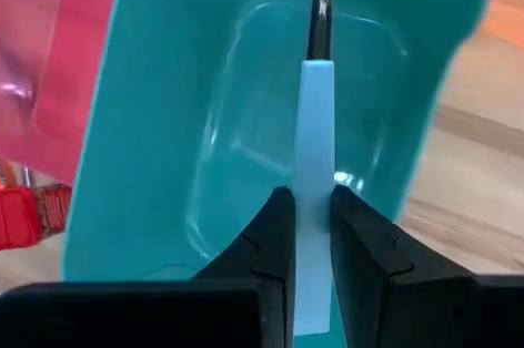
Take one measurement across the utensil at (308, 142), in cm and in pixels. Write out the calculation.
Physical size ≈ 1.1 cm
Edge pixels: (294, 142), (334, 142)
Size in the image = 334 − 294 = 40 px
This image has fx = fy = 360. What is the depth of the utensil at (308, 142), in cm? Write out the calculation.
Depth = focal length × physical size ÷ size in the image = 360 × 1.1 ÷ 40 = 9.9 cm
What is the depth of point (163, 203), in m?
0.285
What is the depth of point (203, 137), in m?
0.309
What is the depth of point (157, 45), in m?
0.226
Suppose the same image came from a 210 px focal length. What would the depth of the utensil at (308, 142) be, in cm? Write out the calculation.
Depth = focal length × physical size ÷ size in the image = 210 × 1.1 ÷ 40 = 5.8 cm
